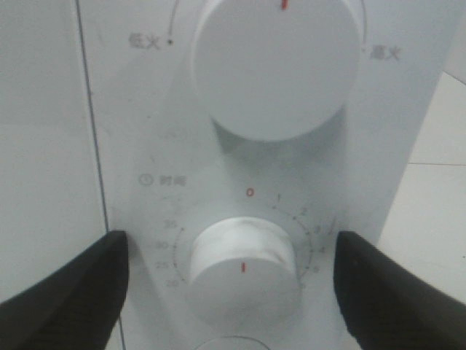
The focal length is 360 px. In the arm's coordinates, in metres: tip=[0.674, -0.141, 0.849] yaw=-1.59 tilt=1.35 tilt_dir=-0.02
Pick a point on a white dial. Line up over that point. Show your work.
White dial: at (274, 67)
Spot straight below the gripper: (233, 255)
Offset right in the picture ≈ 0.007 m
Offset up in the picture ≈ -0.007 m (as if seen from straight overhead; perspective puts the point's pixel above the landing spot)
Picture right, in the arm's axes = (cos(yaw), sin(yaw)) = (cos(-1.59), sin(-1.59)) = (-0.019, -1.000)
Picture up, in the arm's axes = (-sin(yaw), cos(yaw)) = (1.000, -0.019)
Move = offset right * picture right + offset up * picture up = 0.007 * (-0.019, -1.000) + (-0.007) * (1.000, -0.019) = (-0.007, -0.007) m
New position = tip + move = (0.674, -0.141) + (-0.007, -0.007) = (0.667, -0.148) m
Distance to move = sqrt((-0.007)^2 + (-0.007)^2) = 0.010 m
Lined up before the move (within 0.02 m)? 0.010 < 0.02, so yes
